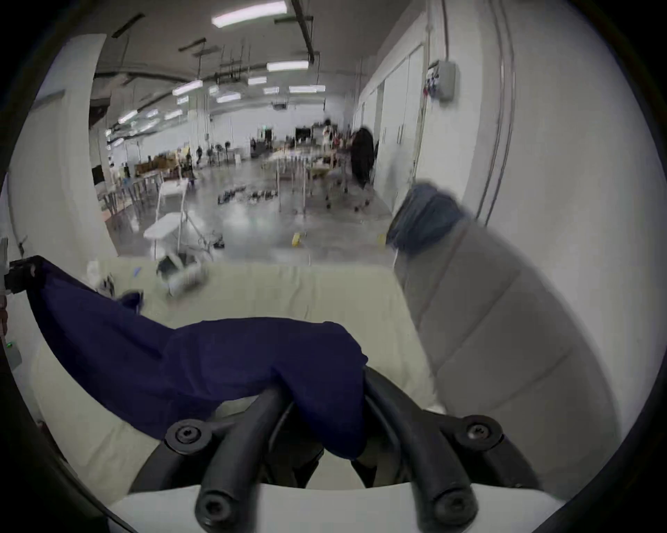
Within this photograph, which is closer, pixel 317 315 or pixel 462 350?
pixel 462 350

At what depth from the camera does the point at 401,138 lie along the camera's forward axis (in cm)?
184.2

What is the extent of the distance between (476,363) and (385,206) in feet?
8.342

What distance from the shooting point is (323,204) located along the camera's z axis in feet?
8.840

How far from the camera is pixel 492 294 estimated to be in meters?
0.252

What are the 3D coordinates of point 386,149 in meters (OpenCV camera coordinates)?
(0.712, -1.583, 2.285)

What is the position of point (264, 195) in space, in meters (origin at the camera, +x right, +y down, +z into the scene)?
(-1.116, -1.169, 2.954)

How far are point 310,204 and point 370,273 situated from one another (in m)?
2.184

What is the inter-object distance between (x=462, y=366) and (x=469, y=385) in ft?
0.133

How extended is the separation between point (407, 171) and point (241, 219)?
78.44 inches

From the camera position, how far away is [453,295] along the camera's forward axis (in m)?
0.355

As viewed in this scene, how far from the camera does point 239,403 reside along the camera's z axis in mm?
340

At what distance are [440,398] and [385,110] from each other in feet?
10.260

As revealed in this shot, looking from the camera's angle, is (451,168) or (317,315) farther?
(451,168)

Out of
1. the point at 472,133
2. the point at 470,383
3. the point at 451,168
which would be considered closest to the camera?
the point at 470,383

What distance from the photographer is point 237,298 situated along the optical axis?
607mm

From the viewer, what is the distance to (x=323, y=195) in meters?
3.040

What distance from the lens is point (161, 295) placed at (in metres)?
0.525

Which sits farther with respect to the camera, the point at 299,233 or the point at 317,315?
the point at 299,233

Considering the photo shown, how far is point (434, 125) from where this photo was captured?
3.935 ft

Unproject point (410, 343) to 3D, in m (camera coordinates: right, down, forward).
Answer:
(0.216, 0.215, 0.507)

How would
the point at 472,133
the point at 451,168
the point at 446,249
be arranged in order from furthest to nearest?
the point at 451,168, the point at 472,133, the point at 446,249

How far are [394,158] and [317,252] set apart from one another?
152.2cm
